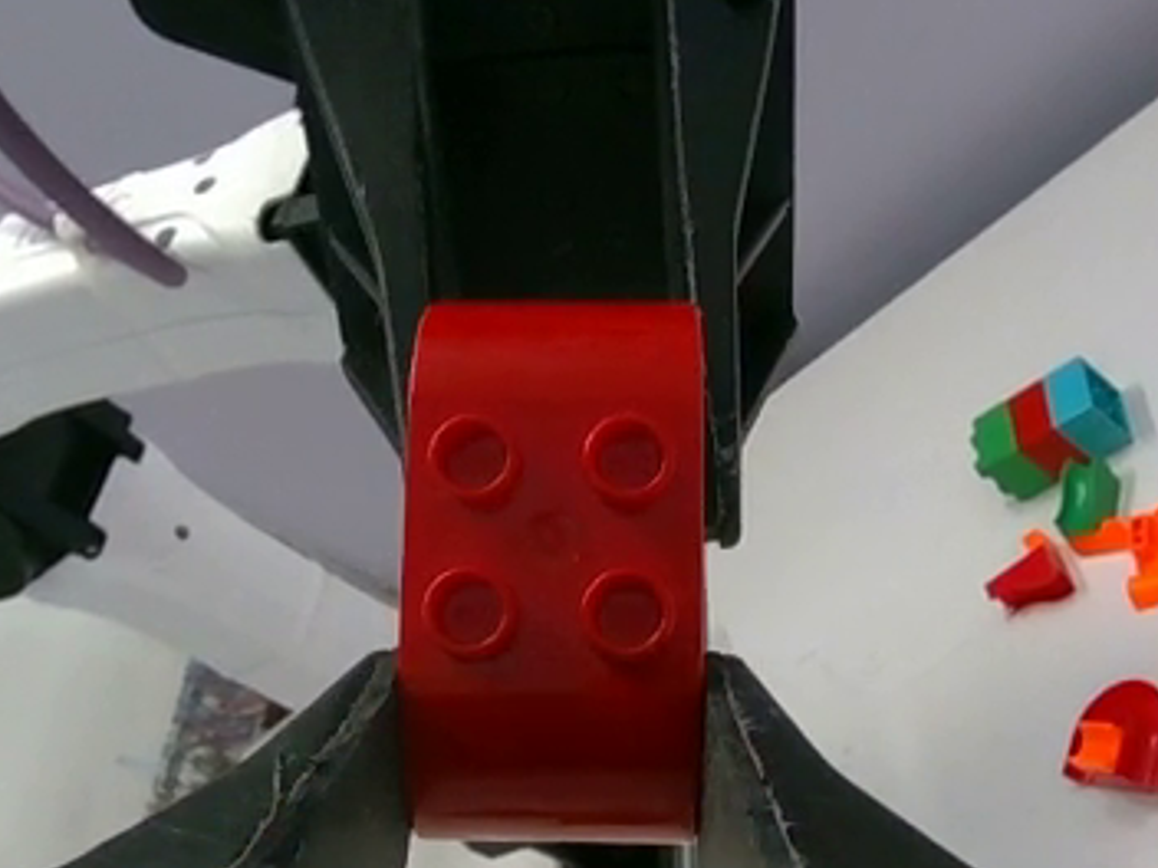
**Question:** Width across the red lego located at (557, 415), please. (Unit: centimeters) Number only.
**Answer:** 3.1

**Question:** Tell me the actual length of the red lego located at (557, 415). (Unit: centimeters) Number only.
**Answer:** 5.8

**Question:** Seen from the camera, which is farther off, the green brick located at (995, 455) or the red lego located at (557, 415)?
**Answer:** green brick

